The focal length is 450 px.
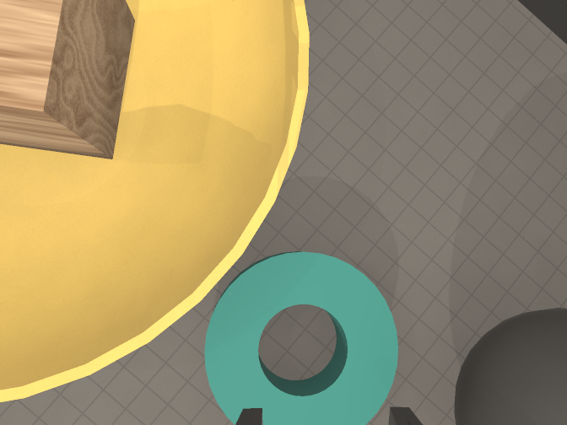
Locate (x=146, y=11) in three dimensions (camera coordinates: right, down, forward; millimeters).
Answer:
(-54, -79, 176)

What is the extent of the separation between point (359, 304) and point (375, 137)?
71 mm

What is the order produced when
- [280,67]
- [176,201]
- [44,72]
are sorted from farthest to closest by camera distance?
[176,201], [280,67], [44,72]

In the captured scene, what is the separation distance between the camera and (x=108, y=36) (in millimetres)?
150

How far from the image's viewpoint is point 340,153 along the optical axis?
186mm

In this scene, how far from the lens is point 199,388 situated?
6.83 inches

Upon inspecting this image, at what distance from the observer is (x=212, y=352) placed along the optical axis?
0.513 feet

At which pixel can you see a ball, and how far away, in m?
[526, 379], 0.131 m

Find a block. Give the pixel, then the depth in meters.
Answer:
(54, 66), 0.114 meters

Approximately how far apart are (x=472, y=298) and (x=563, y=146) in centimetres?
7.8

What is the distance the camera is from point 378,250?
18.4cm

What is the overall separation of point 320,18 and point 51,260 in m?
0.142

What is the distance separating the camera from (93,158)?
172 millimetres

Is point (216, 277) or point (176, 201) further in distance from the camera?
point (176, 201)

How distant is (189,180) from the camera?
0.164 metres

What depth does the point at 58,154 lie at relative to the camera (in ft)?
0.562

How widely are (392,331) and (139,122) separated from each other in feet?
0.407

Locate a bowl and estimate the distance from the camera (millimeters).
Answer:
(159,196), 167 millimeters

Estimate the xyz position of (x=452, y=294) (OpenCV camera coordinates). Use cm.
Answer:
(7.0, 3.4, 18.6)

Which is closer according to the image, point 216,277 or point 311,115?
point 216,277
